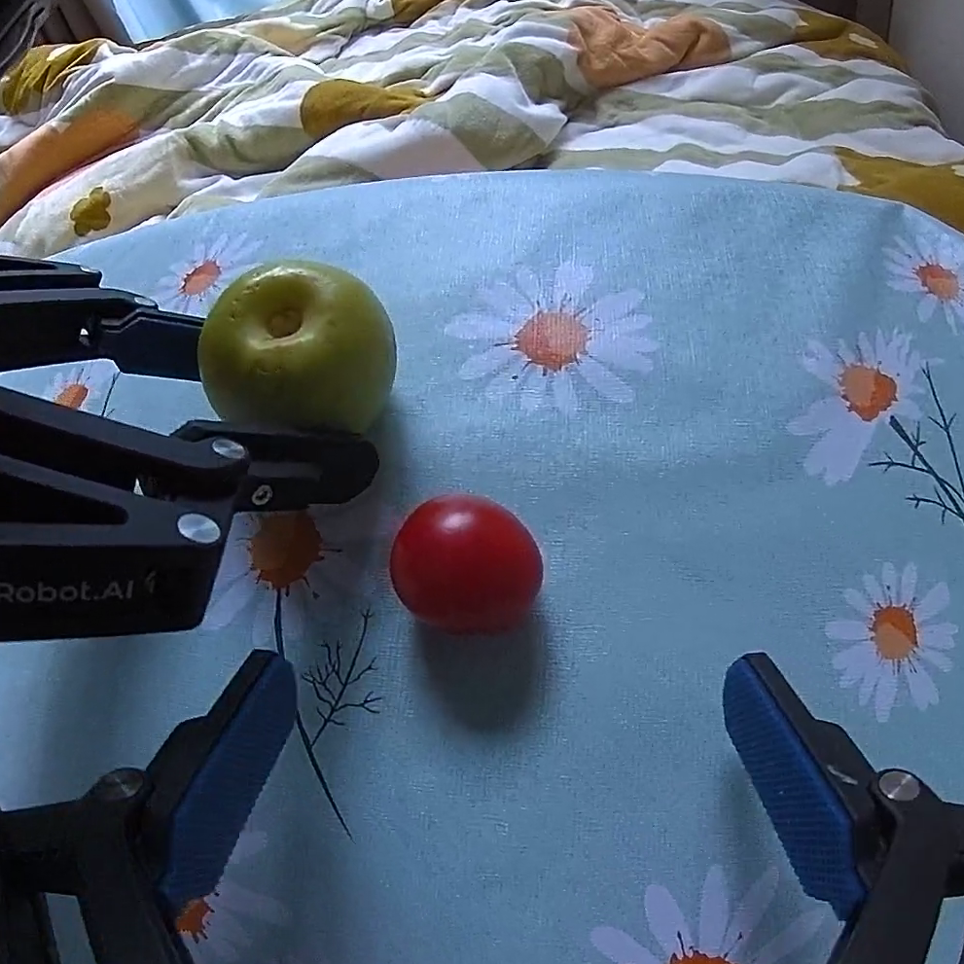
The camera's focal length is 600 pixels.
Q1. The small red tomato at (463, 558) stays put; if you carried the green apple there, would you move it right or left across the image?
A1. Right

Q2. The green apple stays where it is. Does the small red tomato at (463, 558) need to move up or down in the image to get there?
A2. Up

